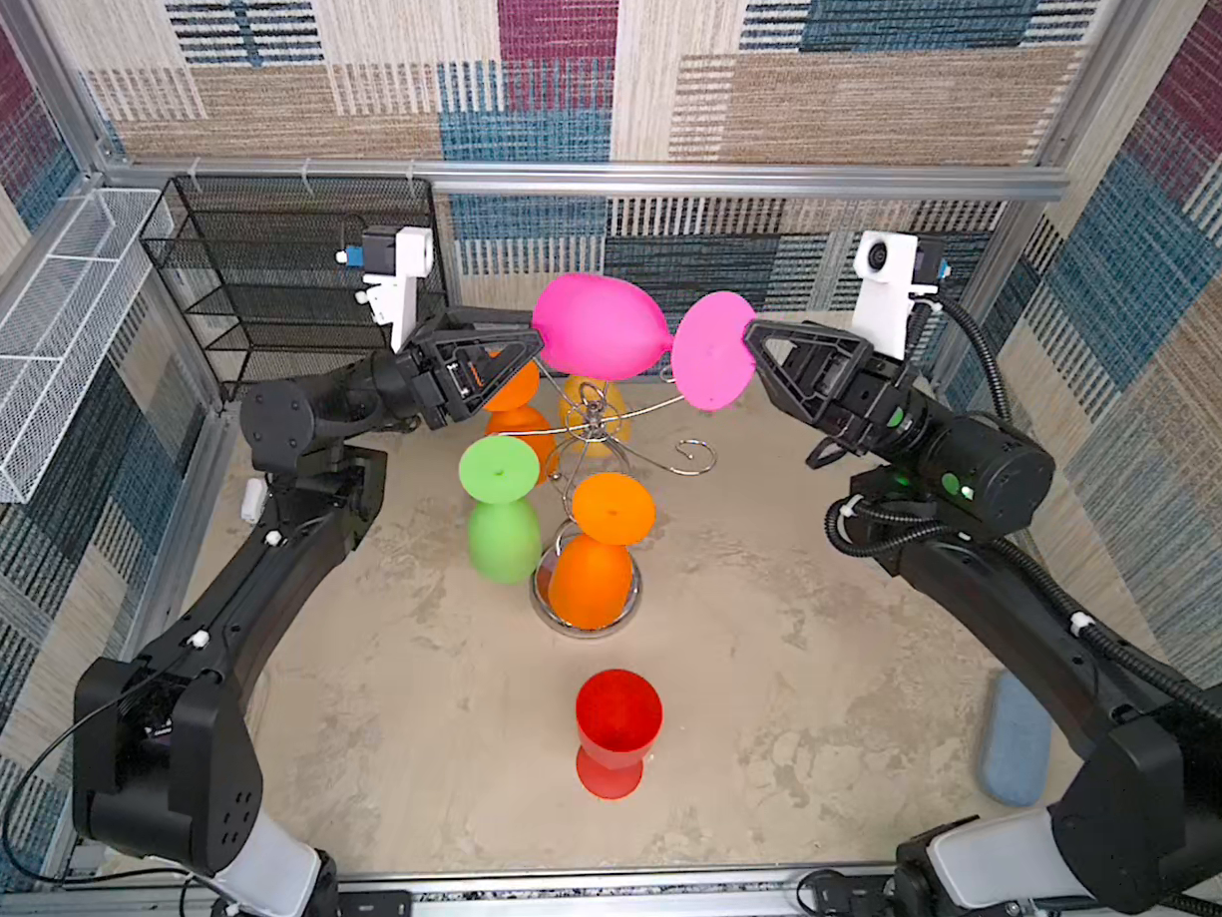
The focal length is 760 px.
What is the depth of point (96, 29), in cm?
83.8
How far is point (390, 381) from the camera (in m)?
0.580
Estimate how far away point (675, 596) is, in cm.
98.8
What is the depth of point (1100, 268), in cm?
90.4
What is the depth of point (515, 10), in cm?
83.2
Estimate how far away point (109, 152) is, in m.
0.931
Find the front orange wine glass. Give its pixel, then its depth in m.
(591, 584), 0.730 m
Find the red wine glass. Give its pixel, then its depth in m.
(619, 713), 0.808 m
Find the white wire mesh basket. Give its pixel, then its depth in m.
(0, 429), 0.720 m
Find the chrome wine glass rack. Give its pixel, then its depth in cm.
(590, 631), 96.5 cm
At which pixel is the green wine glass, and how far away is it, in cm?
(504, 542), 77.5 cm
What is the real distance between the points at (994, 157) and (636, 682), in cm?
82.3
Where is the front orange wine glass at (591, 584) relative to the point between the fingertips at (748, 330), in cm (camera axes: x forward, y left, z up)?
23.1, 9.1, -20.7
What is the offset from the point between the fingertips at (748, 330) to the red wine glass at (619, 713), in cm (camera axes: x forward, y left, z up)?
30.8, 5.6, -35.8
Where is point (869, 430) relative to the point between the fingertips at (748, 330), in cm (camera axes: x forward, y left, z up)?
-0.3, -7.8, -6.6
